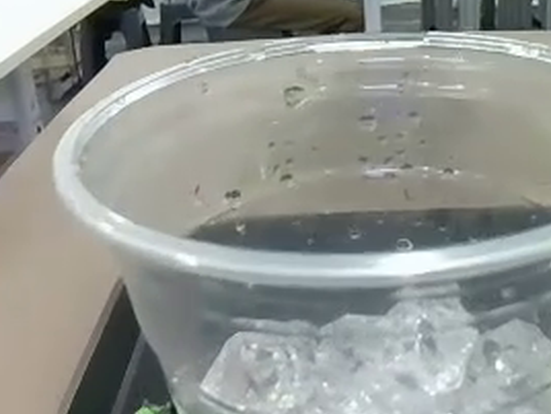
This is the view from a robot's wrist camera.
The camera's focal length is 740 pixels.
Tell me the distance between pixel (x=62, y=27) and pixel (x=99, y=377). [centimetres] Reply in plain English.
Straight-line distance, pixel (x=62, y=27) to pixel (x=99, y=377): 64.7 centimetres.

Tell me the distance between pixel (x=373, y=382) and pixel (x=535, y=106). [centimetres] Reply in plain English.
Straight-line distance, pixel (x=373, y=382) to pixel (x=535, y=106): 6.9 centimetres.

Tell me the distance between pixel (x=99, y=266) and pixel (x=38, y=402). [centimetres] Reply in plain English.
Straight-line distance, pixel (x=99, y=266) to pixel (x=38, y=402): 9.8 centimetres.

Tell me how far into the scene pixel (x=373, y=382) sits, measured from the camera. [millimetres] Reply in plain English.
The distance from the camera to pixel (x=373, y=382) is 88 millimetres.

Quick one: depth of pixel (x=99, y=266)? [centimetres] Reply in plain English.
Along the camera's viewing axis, pixel (x=99, y=266) is 36.4 centimetres out.

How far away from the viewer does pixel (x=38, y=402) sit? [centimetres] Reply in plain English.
The camera is separated from pixel (x=38, y=402) by 27.9 centimetres.

